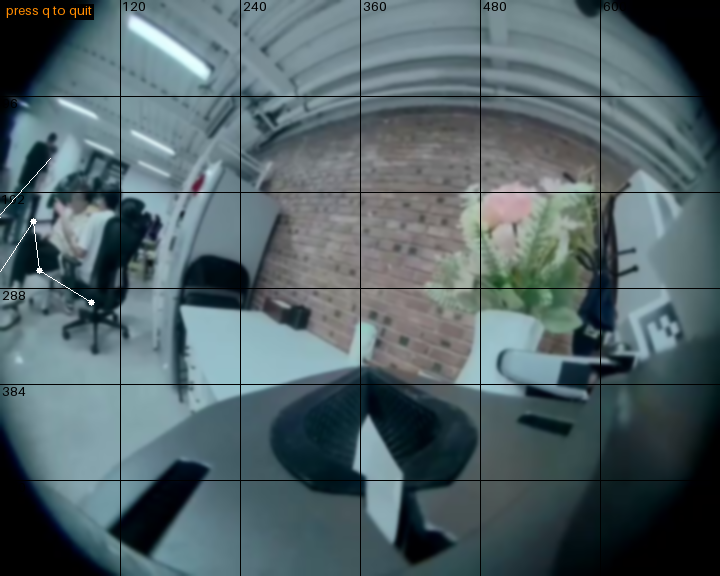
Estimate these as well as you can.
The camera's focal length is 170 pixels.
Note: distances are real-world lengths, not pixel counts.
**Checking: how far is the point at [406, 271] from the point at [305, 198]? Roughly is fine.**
94 centimetres.

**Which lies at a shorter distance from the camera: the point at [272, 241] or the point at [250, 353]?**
The point at [250, 353].

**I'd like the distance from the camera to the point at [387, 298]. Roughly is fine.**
79 centimetres.

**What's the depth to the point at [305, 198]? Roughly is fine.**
115 centimetres.

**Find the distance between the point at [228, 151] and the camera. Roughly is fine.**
104 centimetres.

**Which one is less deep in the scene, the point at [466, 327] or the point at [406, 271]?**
The point at [466, 327].

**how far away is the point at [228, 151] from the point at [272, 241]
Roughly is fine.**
100 centimetres.

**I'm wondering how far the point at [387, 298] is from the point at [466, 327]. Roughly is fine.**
37 centimetres.

